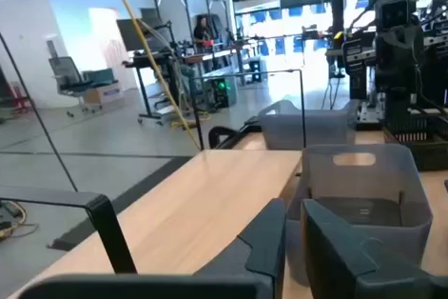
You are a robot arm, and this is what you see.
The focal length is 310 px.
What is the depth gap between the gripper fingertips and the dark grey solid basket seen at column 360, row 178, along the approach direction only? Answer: 12.3 inches
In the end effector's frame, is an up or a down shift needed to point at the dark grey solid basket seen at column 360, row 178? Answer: down
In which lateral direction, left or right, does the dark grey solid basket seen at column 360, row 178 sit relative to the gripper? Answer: right
